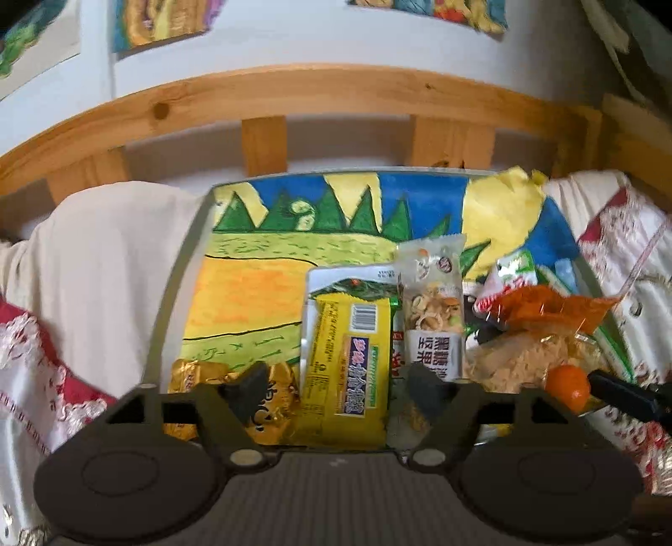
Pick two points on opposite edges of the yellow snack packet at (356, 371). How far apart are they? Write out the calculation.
Real span ≈ 4.8 cm
Edge pixels: (307, 367), (388, 375)
Span in the image = √((388 - 307)² + (375 - 367)²) = 81 px
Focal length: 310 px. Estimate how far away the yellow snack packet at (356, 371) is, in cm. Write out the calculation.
Distance = focal length · real span / span in the image = 310 · 4.8 / 81 = 18.4 cm
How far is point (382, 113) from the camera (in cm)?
28.9
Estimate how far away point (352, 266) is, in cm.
25.9
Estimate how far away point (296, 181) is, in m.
0.296
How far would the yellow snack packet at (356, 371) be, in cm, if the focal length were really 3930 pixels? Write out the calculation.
Distance = focal length · real span / span in the image = 3930 · 4.8 / 81 = 232.9 cm
